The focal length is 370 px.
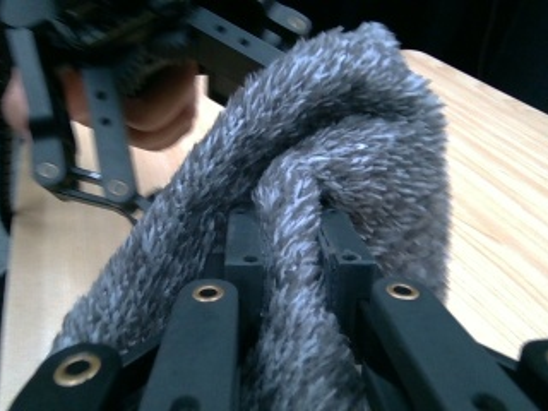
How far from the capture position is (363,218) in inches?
3.97

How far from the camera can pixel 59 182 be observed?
11.1 cm

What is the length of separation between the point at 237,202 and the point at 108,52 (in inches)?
3.06

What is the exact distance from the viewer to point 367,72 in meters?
0.09

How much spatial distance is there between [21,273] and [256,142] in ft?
0.77

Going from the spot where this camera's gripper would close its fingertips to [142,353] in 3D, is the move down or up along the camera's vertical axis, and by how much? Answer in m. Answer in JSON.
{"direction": "down", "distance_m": 0.018}

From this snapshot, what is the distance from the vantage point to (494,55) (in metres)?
1.24

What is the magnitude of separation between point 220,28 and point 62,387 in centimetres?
12.7

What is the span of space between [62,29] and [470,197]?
336 mm

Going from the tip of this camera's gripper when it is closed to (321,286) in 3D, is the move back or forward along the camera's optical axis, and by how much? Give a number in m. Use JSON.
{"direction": "back", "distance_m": 0.031}

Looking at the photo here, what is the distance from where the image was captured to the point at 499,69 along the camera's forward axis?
1253mm

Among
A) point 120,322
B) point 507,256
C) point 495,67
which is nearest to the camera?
point 120,322

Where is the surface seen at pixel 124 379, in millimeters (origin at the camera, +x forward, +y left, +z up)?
(59, 25, -29)

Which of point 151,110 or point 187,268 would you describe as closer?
point 187,268

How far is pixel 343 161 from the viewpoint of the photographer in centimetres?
9.6

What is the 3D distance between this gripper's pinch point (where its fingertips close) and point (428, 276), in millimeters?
45

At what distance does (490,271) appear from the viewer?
11.00 inches

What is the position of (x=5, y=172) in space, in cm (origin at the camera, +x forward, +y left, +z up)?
(24.6, 18.6, 2.3)

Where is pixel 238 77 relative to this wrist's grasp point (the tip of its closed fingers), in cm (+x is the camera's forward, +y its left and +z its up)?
(3.7, 1.7, 6.0)

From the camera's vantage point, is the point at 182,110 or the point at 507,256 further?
the point at 507,256

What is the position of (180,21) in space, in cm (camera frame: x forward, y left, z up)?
(13.4, 3.4, 6.8)

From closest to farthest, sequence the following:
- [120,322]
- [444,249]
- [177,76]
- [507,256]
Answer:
1. [120,322]
2. [444,249]
3. [177,76]
4. [507,256]

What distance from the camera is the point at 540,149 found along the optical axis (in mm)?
412

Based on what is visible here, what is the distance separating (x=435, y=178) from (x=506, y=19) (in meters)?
1.38

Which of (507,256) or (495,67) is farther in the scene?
(495,67)

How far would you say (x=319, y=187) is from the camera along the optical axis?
96 mm

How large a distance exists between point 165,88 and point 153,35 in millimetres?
35
